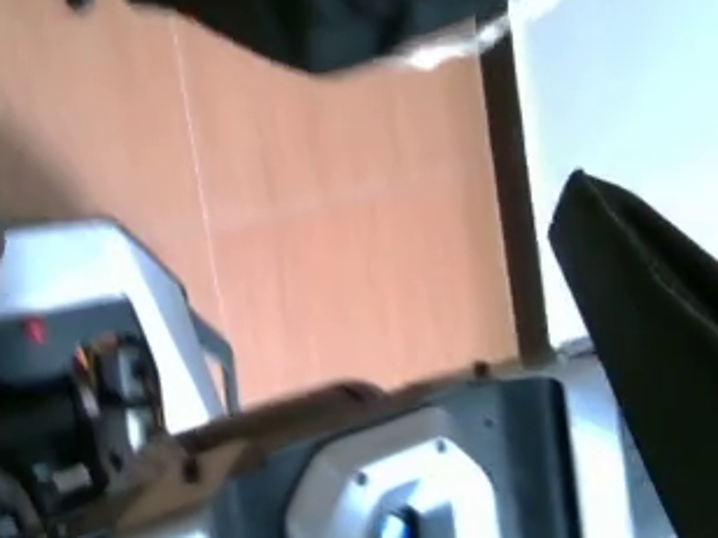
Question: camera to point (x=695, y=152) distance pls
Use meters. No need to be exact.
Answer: Somewhere near 1.63 m.

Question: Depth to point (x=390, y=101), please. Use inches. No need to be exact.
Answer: Point (x=390, y=101) sits about 67 in away.

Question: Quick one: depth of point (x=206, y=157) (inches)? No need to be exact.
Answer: Close to 55 in.

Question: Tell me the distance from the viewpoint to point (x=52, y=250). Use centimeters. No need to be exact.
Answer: 93 cm, roughly.

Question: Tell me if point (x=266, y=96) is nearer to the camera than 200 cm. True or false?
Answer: true

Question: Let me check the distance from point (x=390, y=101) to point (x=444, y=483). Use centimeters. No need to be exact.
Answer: Around 133 cm, point to point.

